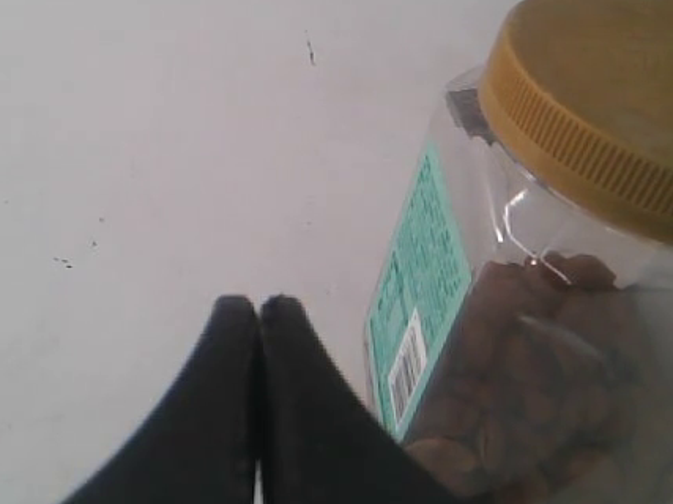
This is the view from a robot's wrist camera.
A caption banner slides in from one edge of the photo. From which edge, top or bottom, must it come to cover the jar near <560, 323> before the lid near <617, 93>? Bottom.
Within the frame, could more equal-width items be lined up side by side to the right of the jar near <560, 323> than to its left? No.
